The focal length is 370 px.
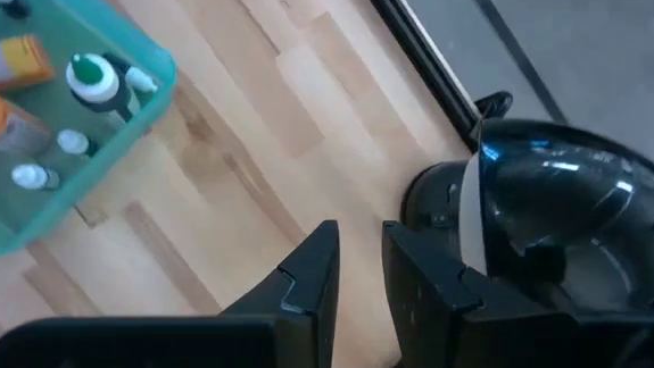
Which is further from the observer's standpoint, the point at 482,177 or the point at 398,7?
the point at 398,7

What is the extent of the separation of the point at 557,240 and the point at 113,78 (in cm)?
27.4

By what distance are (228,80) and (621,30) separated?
2.27 meters

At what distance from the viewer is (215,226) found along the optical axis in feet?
1.12

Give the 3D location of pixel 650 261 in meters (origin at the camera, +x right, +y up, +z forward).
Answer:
(0.142, -0.034, 0.160)

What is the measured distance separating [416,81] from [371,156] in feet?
0.36

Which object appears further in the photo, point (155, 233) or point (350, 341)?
point (350, 341)

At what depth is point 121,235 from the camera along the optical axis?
1.042 feet

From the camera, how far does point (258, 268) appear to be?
1.146 ft

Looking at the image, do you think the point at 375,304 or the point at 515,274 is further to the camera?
the point at 375,304

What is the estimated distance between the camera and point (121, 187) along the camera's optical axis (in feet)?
1.06

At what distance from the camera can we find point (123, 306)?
31.3 cm

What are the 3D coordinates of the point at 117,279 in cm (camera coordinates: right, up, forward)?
(-17.6, -8.1, 31.4)

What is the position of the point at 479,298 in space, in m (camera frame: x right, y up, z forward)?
(0.026, -0.020, 0.064)

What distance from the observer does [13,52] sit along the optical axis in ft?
0.92

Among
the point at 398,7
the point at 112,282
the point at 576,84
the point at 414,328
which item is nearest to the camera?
the point at 414,328

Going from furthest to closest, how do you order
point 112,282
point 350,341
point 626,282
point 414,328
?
point 350,341
point 112,282
point 626,282
point 414,328

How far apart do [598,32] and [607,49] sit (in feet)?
0.32

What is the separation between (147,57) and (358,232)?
261 millimetres

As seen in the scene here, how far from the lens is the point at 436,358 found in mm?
72

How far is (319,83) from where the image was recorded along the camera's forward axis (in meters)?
0.39

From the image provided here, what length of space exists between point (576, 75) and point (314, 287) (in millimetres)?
2079

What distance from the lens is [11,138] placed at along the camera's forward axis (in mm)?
259
